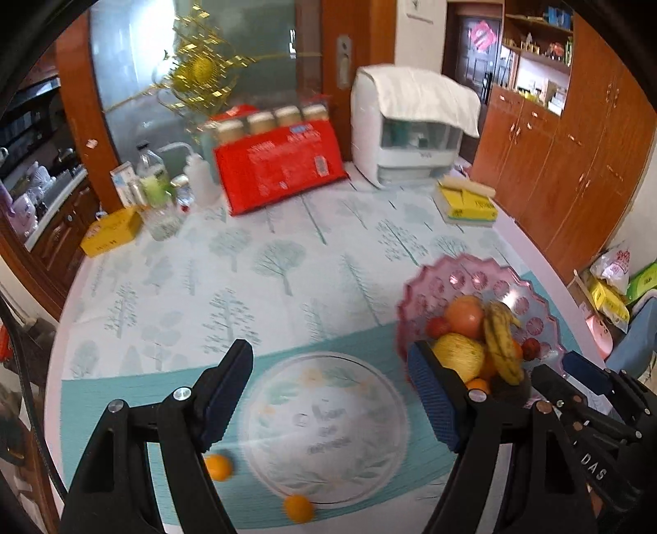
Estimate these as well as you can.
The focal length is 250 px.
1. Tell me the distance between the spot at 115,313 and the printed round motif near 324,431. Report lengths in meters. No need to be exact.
Close to 0.43m.
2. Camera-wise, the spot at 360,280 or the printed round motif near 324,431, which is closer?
Pretty sure it's the printed round motif near 324,431.
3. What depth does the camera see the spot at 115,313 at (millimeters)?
About 357mm from the camera.
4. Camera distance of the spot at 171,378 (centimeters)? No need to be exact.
It's about 29cm away.
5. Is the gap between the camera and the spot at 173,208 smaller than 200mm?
Nope.
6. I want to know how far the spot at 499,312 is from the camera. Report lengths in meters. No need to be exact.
Around 0.25m.
